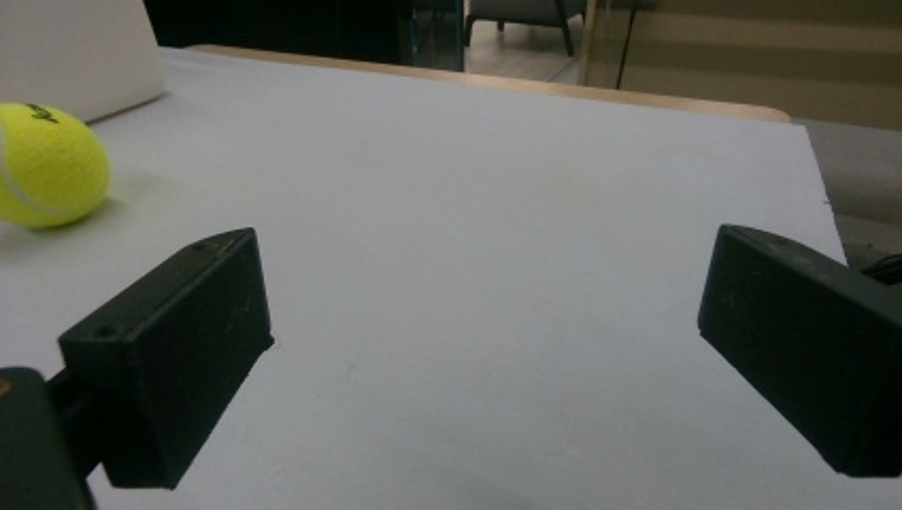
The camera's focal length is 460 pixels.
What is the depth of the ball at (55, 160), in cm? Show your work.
Actual size ≈ 6.2 cm
Edges: (55, 109), (55, 226)
Size in the image = 226 - 109 = 117 px
Depth = focal length * actual size / size in the image = 460 * 6.2 / 117 = 24.4 cm
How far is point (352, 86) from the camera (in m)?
0.460
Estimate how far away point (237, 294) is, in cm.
8.2
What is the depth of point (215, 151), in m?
0.341
